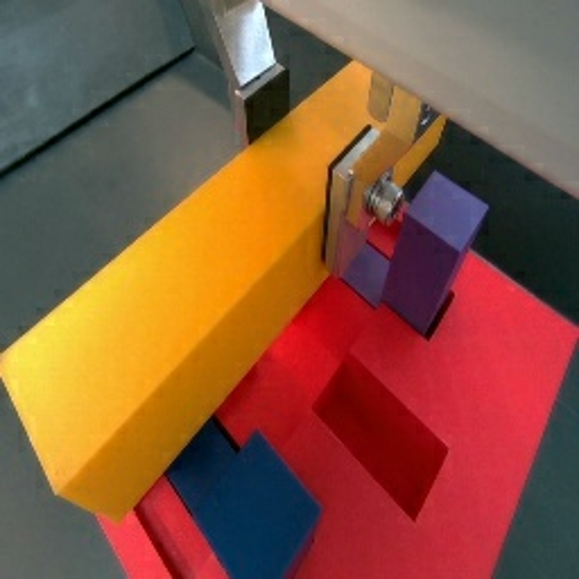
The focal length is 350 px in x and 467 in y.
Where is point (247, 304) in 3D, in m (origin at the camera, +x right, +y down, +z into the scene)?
(-0.011, 0.003, 0.106)

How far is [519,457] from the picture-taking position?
0.17 m

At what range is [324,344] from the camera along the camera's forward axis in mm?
213

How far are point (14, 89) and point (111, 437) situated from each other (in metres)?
0.40

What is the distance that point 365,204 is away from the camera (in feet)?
0.36

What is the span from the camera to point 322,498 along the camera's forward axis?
0.16 m

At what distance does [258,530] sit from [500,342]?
163 mm

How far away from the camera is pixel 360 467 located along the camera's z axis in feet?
0.56

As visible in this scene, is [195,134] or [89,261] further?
[195,134]

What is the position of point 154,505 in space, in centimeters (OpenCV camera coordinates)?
(-6.4, 8.1, 17.4)

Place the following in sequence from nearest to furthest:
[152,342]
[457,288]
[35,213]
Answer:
1. [152,342]
2. [457,288]
3. [35,213]

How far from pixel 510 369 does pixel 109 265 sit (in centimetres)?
20.1

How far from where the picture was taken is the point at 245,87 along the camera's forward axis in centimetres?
12.6

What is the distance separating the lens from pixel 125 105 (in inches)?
15.71

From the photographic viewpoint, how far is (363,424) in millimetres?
227

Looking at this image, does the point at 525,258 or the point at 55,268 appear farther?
the point at 55,268

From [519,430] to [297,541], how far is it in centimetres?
13.4

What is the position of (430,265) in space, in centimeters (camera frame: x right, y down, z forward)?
(7.4, -0.9, 17.5)

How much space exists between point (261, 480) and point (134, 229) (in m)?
0.25

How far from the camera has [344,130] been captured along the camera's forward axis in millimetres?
137

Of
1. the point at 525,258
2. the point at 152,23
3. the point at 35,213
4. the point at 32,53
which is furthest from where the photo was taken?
the point at 152,23

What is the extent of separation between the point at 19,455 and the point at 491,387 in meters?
0.29

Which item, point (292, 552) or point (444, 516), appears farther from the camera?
point (444, 516)
